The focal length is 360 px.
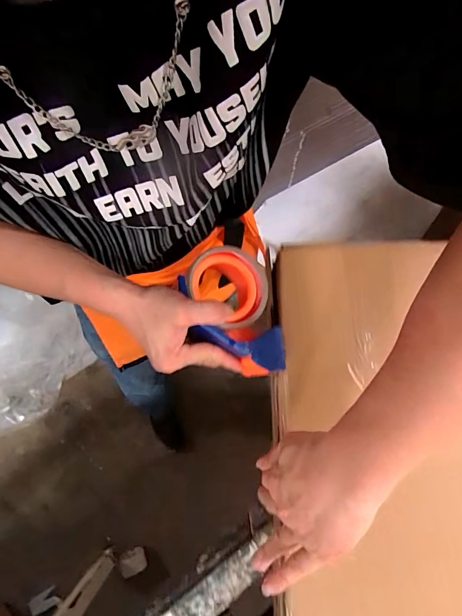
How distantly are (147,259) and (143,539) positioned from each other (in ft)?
4.004

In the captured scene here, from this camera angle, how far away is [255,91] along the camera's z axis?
228 mm

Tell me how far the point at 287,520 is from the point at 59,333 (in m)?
1.203

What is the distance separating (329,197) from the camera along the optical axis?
4.549 feet

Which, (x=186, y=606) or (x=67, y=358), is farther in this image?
(x=67, y=358)

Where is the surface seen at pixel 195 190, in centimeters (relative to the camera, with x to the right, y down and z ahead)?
(-2.8, -9.2, 27.8)

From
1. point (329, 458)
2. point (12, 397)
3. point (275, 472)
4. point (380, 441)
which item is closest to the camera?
point (380, 441)

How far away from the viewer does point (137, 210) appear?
0.977ft

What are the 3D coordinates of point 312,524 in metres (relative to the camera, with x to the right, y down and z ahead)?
(0.064, 0.171, 0.281)

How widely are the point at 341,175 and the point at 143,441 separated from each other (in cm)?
127.7

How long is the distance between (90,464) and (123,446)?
142 millimetres

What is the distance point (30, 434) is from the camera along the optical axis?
1.344 meters

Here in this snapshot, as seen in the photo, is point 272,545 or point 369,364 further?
point 369,364

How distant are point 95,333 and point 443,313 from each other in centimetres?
57.6

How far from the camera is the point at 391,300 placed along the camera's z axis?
1.258ft

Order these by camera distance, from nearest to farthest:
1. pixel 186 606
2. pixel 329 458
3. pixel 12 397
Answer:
pixel 329 458 → pixel 186 606 → pixel 12 397

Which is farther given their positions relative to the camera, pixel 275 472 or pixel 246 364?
pixel 246 364

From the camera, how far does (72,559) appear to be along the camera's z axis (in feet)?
3.967

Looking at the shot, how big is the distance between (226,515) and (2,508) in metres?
0.802

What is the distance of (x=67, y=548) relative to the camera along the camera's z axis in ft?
4.036

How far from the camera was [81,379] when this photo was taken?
4.330 feet

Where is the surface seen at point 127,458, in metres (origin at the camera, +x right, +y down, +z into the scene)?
(-0.376, 0.546, 1.290)

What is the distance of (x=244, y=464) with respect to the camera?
1.285m
